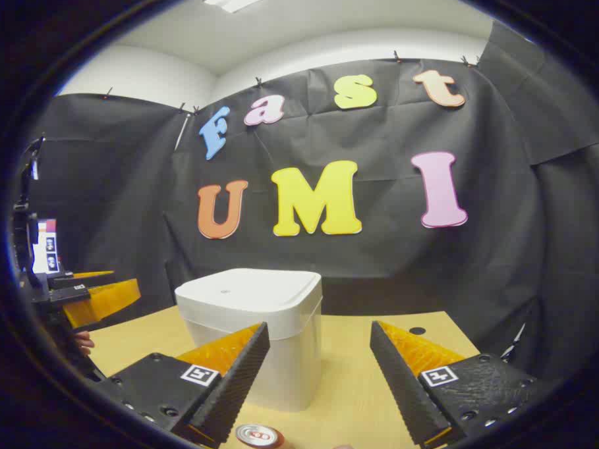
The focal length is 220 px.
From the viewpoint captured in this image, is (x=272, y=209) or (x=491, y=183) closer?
(x=491, y=183)

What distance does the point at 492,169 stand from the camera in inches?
18.35

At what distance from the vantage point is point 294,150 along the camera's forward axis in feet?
2.688

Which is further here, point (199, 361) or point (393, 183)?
point (393, 183)

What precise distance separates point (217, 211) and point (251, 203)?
0.680 feet

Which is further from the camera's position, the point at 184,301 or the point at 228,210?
the point at 228,210

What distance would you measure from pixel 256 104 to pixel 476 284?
1370mm

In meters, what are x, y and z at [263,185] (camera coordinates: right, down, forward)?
(-0.154, -0.190, 0.871)

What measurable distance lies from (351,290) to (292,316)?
51.4 cm

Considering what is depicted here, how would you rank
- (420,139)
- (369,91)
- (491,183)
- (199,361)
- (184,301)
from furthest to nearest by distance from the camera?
(369,91) > (420,139) > (491,183) > (184,301) > (199,361)

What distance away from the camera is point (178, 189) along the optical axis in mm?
1091

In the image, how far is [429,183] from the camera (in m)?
0.580

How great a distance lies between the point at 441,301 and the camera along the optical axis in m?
0.566

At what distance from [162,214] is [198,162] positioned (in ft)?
1.335

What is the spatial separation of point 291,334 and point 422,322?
0.561 metres

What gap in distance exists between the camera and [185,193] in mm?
1068

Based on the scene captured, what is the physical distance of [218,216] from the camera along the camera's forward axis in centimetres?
95.2

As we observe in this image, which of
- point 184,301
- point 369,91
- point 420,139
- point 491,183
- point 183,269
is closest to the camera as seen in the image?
point 184,301

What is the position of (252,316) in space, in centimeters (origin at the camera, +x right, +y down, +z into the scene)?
(-6.0, 12.6, 22.6)

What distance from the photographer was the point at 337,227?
726mm

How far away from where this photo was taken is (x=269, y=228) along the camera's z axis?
844mm

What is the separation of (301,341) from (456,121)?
0.889m

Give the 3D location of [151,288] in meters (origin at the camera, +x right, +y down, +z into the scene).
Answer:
(-0.886, 0.403, 0.942)
